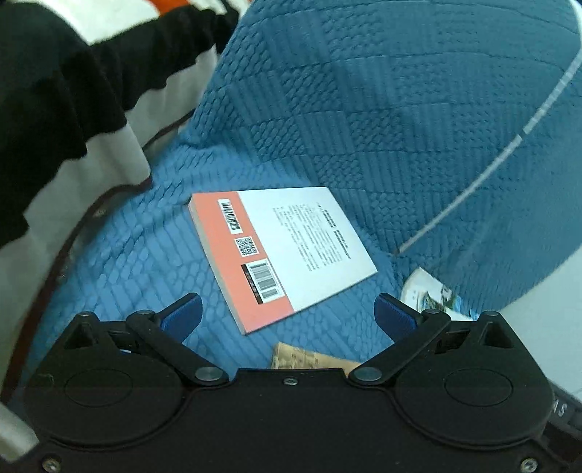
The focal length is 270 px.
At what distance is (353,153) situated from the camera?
13.69 inches

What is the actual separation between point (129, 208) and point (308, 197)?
227 millimetres

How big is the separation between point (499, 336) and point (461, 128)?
0.298 m

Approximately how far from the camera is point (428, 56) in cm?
23.1

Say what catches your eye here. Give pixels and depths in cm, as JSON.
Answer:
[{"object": "paperback book", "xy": [283, 250], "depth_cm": 29.6}, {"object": "tan booklet", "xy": [310, 357], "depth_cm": 24.1}, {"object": "blue quilted sofa", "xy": [364, 108], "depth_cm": 29.7}]

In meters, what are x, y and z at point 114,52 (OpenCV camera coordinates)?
(-0.138, -0.139, 0.147)

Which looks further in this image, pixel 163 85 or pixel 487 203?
pixel 487 203

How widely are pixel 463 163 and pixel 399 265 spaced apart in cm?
18.4

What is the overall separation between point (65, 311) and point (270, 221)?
0.234 metres

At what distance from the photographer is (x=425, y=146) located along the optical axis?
0.307 m

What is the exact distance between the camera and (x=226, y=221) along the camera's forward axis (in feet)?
0.908

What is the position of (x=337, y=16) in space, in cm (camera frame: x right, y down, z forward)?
(5.3, -22.4, 22.0)

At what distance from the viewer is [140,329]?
0.077m

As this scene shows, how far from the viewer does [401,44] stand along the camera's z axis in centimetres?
23.1

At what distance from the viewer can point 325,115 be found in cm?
31.6

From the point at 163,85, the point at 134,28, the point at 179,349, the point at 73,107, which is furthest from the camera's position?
the point at 163,85

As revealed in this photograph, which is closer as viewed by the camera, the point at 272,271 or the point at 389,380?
the point at 389,380

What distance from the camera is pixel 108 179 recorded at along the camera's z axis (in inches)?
8.35
